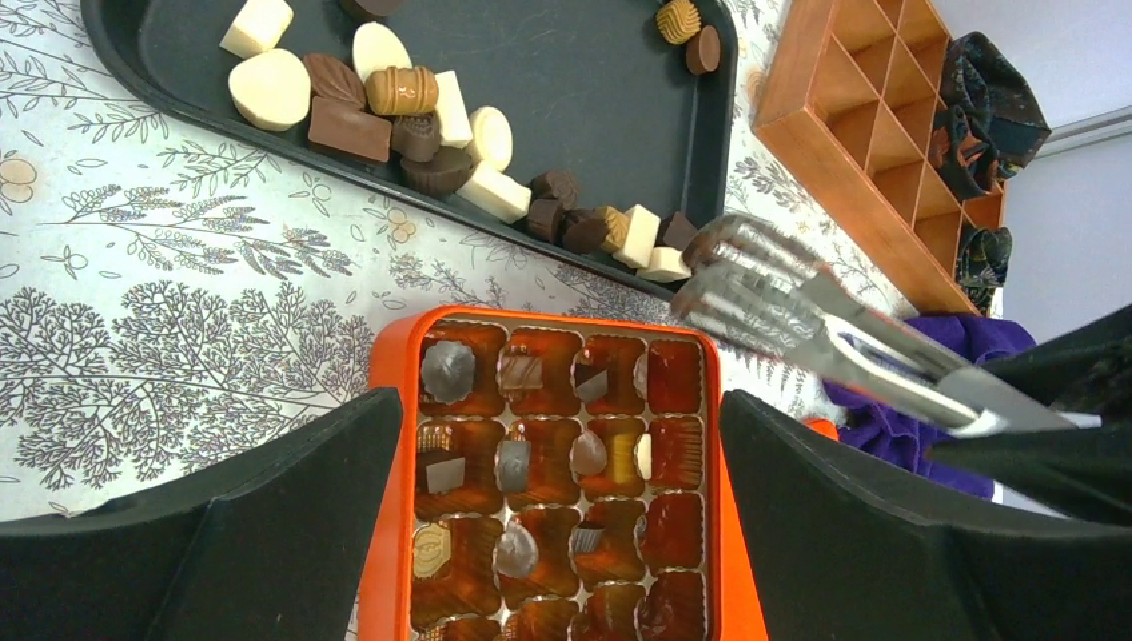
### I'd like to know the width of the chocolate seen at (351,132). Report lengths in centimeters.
About 2.0 centimeters

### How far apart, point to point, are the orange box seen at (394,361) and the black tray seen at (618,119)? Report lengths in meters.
About 0.231 meters

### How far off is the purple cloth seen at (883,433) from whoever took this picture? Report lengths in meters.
About 0.491 meters

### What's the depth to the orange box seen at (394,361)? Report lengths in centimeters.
About 24.5 centimeters

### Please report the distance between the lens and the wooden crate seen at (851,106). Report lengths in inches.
About 20.0 inches

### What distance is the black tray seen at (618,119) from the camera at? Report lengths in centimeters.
About 38.2 centimeters

